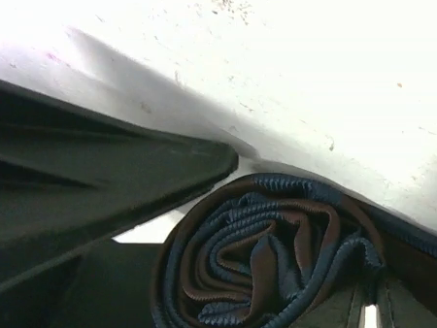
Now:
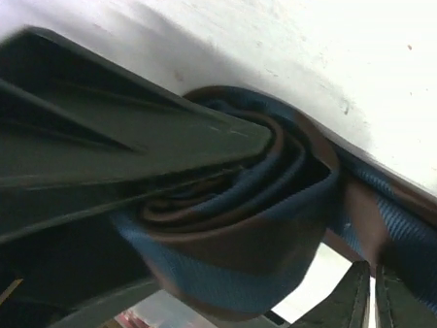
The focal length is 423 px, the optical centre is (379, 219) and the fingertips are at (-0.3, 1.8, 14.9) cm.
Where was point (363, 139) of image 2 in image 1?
[352, 176]
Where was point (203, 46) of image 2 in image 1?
[169, 81]
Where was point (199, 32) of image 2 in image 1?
[163, 66]
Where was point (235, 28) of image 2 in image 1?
[203, 62]
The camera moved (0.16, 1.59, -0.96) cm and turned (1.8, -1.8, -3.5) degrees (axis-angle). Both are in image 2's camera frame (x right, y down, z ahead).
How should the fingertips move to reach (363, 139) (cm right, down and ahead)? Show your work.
Match in image 1: (352, 176)
Lens distortion: small
Corrected for the turn = (352, 176) rotated by (-1.8, 1.8, 3.5) degrees = (368, 188)
Disparity in y = 188 - 139 = 49 px
Pixels from centre = 188 - 219 = -31 px
Depth = (focal length * move down - pixels from centre * move ahead) / disparity = (423 * 1.59 - (-31) * (-0.96)) / 49 = (672.57 - 29.76) / 49 = 642.81 / 49 = 13.1 cm
Right of the camera = (x - centre x) * depth / focal length = (363 - 379) * 13.1 / 423 = -0.5 cm
Down from the camera = (y - centre y) * depth / focal length = (139 - 219) * 13.1 / 423 = -2.5 cm
From the fingertips = (right, down, depth) - fingertips = (-0.5, -2.5, 13.1) - (-0.3, 1.8, 14.9) = (-0.2, -4.3, -1.8) cm
Is that point where the fingertips would close? no
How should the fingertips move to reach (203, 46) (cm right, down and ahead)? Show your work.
Match in image 1: (169, 81)
Lens distortion: small
Corrected for the turn = (169, 81) rotated by (-1.8, 1.8, 3.5) degrees = (195, 86)
Disparity in y = 86 - 46 = 40 px
Pixels from centre = 86 - 219 = -133 px
Depth = (focal length * move down - pixels from centre * move ahead) / disparity = (423 * 1.59 - (-133) * (-0.96)) / 40 = (672.57 - 127.68) / 40 = 544.89 / 40 = 13.6 cm
Right of the camera = (x - centre x) * depth / focal length = (203 - 379) * 13.6 / 423 = -5.7 cm
Down from the camera = (y - centre y) * depth / focal length = (46 - 219) * 13.6 / 423 = -5.6 cm
From the fingertips = (right, down, depth) - fingertips = (-5.7, -5.6, 13.6) - (-0.3, 1.8, 14.9) = (-5.4, -7.4, -1.3) cm
Is that point where the fingertips would close? no
